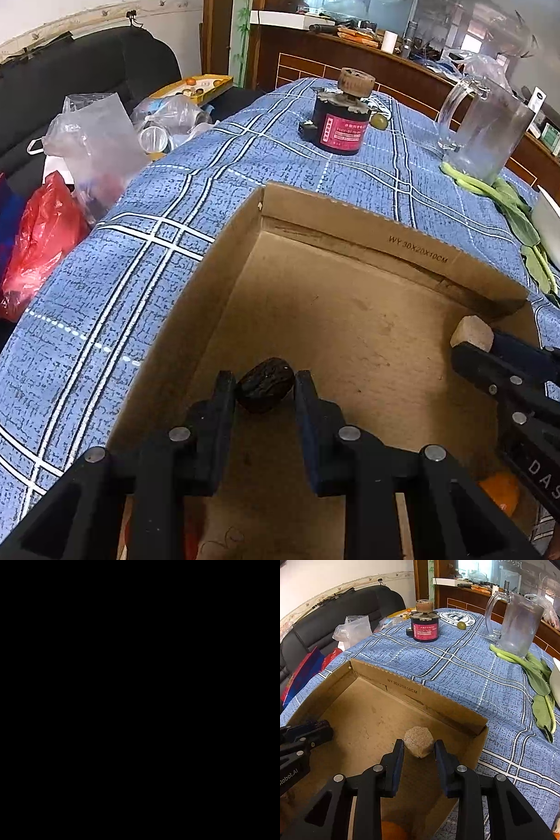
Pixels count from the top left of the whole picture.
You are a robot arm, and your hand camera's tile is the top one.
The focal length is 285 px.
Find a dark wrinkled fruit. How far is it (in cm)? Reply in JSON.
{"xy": [265, 385], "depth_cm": 11.5}
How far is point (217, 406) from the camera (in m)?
0.094
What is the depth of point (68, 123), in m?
0.345
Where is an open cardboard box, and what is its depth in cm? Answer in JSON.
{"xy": [359, 313], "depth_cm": 15.7}
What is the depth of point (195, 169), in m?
0.197
